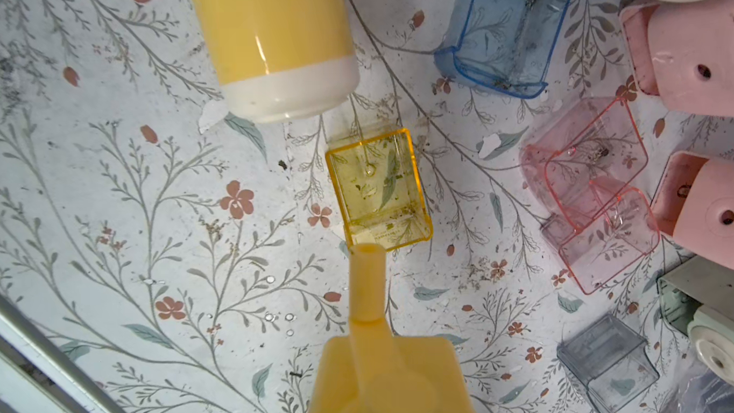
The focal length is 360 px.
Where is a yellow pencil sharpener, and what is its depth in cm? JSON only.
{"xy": [373, 167], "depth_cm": 21.3}
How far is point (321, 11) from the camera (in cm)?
10.9
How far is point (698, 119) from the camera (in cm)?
25.2
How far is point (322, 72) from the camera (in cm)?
11.1
